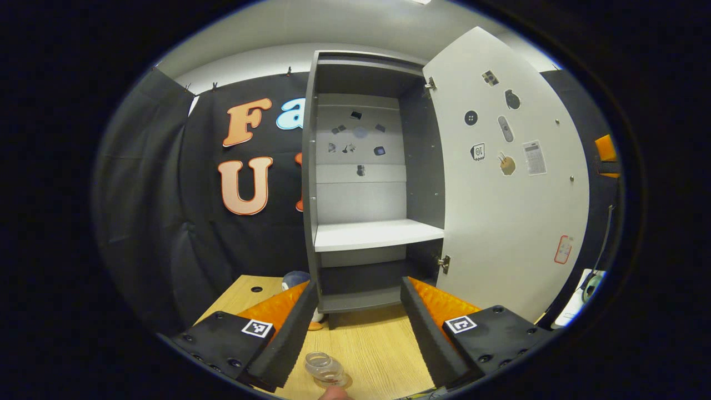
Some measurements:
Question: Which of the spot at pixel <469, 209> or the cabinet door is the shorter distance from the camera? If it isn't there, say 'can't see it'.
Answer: the cabinet door

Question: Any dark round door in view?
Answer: nope

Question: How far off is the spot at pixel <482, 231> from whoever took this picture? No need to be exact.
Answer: 0.30 metres

